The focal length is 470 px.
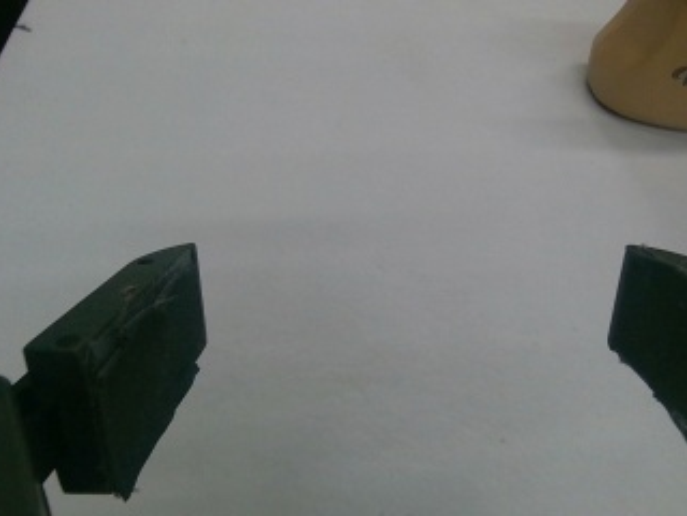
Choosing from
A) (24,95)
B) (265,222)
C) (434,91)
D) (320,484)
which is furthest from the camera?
(434,91)

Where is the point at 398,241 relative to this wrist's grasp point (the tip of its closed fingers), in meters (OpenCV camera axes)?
(0.008, -0.008, 0.067)

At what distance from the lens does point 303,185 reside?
190 millimetres

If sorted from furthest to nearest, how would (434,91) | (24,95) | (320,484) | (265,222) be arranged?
1. (434,91)
2. (24,95)
3. (265,222)
4. (320,484)

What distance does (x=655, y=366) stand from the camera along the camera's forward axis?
3.28 inches

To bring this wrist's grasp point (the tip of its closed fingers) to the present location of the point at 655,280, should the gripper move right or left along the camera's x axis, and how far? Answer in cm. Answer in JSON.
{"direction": "right", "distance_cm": 4.4}

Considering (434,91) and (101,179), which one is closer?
(101,179)

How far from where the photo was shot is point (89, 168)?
182 mm

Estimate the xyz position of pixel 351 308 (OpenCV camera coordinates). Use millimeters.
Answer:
(3, 17, 157)

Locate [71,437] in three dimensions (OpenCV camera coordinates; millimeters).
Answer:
(-37, 24, 64)

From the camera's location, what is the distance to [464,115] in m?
0.234

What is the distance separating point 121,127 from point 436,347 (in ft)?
0.514

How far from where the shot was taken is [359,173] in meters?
0.199

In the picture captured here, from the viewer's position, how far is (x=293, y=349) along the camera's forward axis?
14.6 cm

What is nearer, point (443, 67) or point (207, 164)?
point (207, 164)

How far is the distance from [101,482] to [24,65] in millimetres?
222

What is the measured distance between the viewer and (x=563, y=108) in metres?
0.250

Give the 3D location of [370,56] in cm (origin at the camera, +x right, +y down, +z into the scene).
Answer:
(1.5, -11.1, 25.7)

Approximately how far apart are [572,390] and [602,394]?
0.034 ft

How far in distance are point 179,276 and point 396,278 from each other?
0.314 feet

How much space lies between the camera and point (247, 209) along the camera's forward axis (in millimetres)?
179

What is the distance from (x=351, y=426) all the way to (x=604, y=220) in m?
0.145

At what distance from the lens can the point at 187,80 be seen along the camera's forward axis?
224 millimetres

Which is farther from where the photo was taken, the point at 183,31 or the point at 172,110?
the point at 183,31

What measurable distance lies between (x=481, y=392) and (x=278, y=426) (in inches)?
2.49

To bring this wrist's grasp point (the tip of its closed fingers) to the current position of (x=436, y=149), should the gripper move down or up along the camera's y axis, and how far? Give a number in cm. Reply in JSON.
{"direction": "up", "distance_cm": 5.2}

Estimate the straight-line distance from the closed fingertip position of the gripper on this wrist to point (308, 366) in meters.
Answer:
0.051
